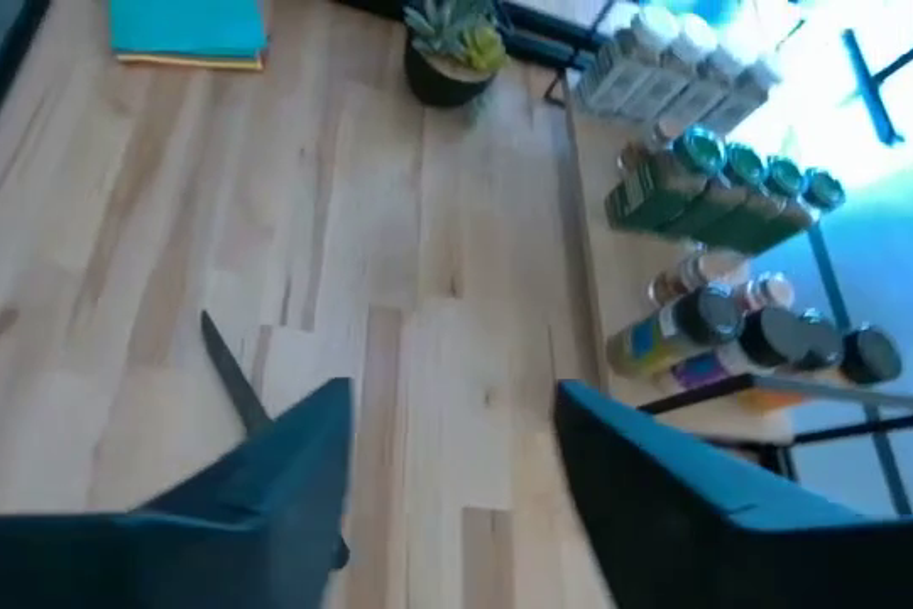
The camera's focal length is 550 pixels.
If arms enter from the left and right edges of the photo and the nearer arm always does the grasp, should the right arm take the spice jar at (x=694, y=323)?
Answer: yes
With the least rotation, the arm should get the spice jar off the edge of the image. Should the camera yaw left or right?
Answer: left
